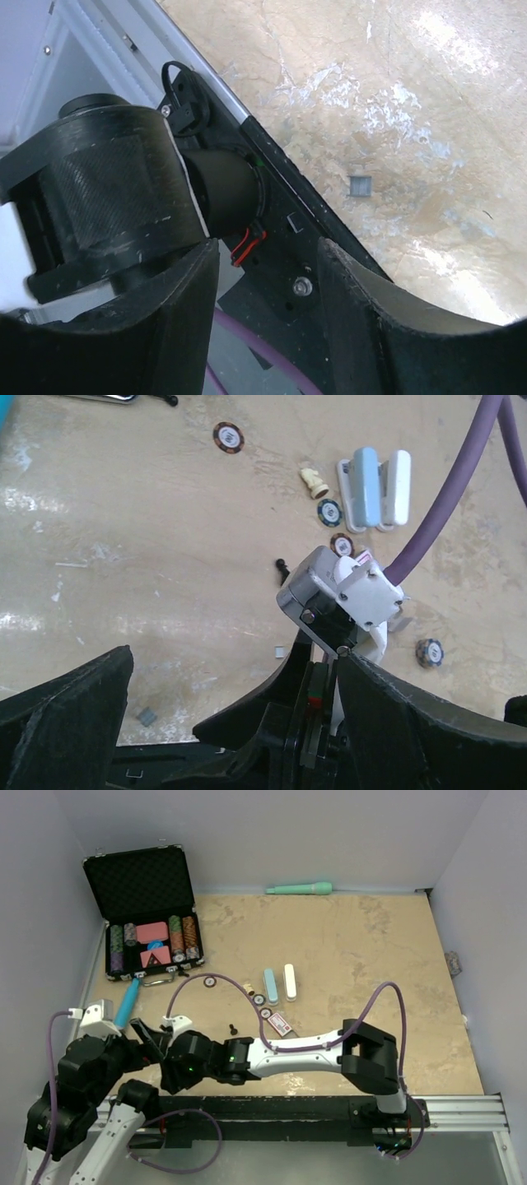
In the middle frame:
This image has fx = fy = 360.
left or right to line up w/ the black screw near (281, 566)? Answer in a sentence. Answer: To line up with the black screw near (281, 566), the gripper must shift right.
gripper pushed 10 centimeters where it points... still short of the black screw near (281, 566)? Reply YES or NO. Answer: YES
